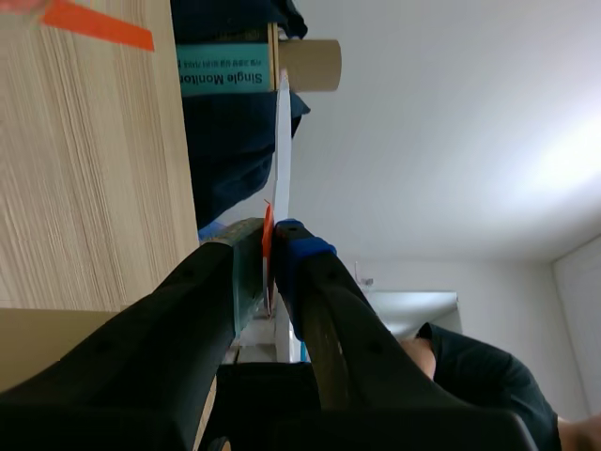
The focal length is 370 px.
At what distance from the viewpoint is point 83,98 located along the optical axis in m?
0.277

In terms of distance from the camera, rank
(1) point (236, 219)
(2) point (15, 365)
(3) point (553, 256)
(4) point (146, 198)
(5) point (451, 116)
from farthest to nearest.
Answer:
1. (3) point (553, 256)
2. (1) point (236, 219)
3. (5) point (451, 116)
4. (4) point (146, 198)
5. (2) point (15, 365)

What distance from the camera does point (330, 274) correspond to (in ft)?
0.305

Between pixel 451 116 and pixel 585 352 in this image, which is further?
pixel 585 352

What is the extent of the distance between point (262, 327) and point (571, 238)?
1.923 m

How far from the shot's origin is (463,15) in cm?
95.9

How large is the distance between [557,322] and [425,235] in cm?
107.2

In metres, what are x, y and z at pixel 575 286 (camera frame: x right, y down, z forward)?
(1.649, 0.384, 2.223)

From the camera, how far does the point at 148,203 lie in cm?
38.2

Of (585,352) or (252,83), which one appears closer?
(252,83)

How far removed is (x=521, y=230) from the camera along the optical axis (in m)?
2.023

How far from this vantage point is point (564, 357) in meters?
2.232

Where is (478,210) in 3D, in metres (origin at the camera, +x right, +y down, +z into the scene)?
(0.874, -0.064, 1.857)

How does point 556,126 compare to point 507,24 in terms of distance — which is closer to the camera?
point 507,24

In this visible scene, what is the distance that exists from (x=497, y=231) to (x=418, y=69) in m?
1.290

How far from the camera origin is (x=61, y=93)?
0.254m

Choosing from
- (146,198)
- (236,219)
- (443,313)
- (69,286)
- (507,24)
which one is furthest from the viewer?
(443,313)

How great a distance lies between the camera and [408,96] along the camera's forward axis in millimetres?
1215

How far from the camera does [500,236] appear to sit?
209.8 cm

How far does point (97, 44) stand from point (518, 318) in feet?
8.732

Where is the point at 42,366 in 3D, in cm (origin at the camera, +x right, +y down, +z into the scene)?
(-10.0, 5.4, 13.7)

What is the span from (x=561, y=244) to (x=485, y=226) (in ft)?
1.844

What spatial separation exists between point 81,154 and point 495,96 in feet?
4.153
